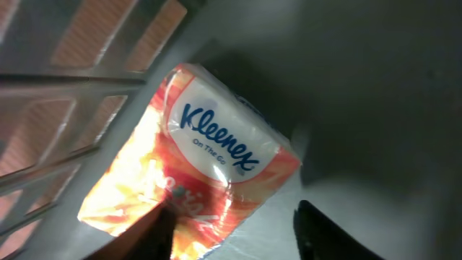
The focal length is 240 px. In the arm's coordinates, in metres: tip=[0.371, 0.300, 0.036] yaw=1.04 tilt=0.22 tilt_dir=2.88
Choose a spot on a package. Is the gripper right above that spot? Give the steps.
Package: at (204, 155)
Spot straight below the gripper: (230, 213)
Offset right in the image ≈ -0.008 m
Offset up in the image ≈ 0.029 m
Image right, in the arm's axes = (cos(yaw), sin(yaw)) = (cos(1.04), sin(1.04)) = (0.506, 0.862)
Image up, in the arm's axes = (-sin(yaw), cos(yaw)) = (-0.862, 0.506)
Move = offset right · image right + offset up · image up = -0.008 · (0.506, 0.862) + 0.029 · (-0.862, 0.506) = (-0.029, 0.008) m
New position = tip + move = (0.371, 0.300) + (-0.029, 0.008) = (0.342, 0.308) m
Distance to move = √((-0.029)² + 0.008²) = 0.030 m
Lined up (within 0.02 m)? 0.030 ≥ 0.02, so no
